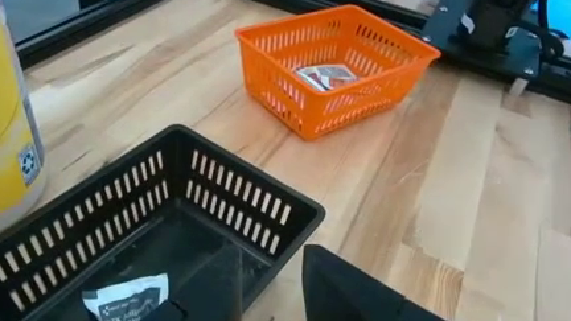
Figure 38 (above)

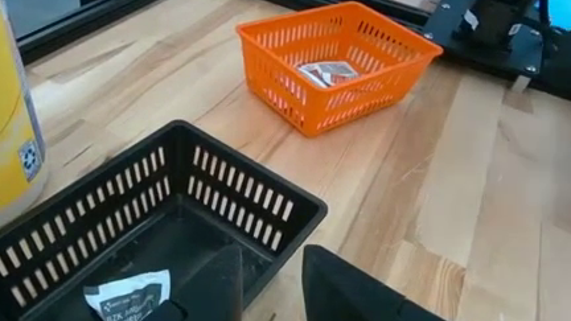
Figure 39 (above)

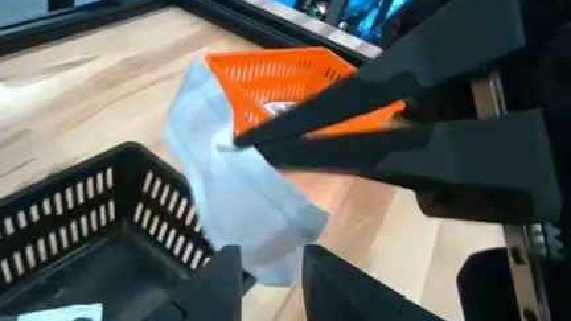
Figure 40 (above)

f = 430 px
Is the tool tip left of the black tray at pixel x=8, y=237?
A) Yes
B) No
B
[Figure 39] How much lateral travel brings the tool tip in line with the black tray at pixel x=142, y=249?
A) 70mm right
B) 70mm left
B
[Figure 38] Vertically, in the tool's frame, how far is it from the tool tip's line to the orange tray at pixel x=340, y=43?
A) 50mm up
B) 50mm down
A
